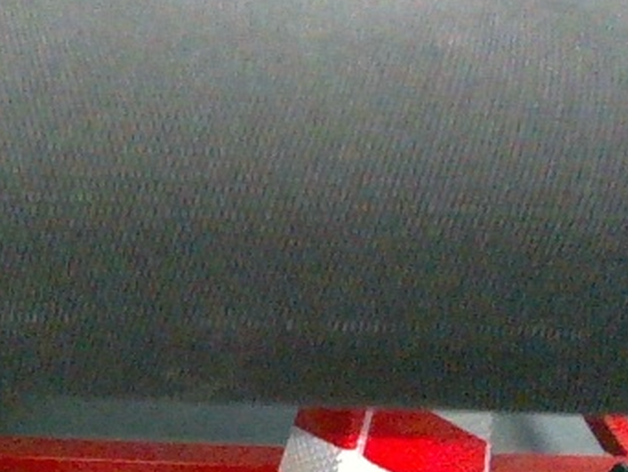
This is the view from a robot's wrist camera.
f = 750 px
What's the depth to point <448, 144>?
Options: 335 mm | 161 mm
161 mm

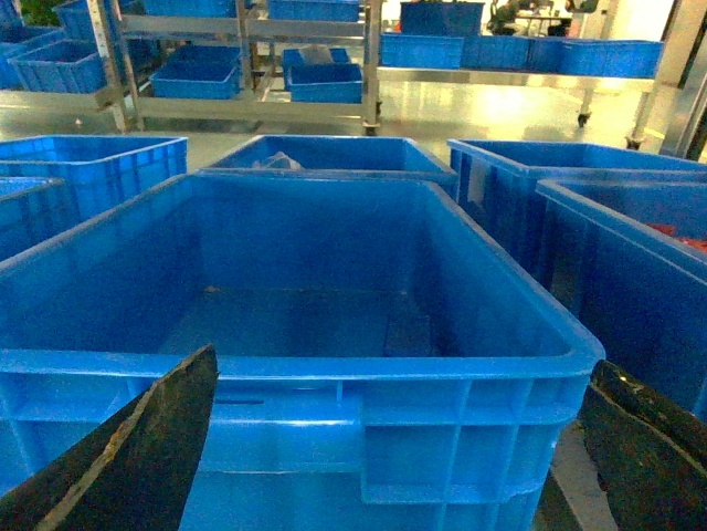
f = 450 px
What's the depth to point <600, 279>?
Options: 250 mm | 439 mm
439 mm

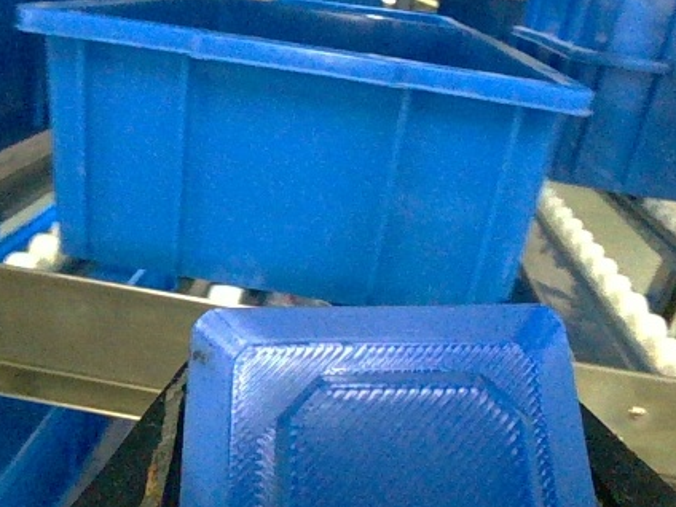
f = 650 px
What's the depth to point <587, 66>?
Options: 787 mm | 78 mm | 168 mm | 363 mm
787 mm

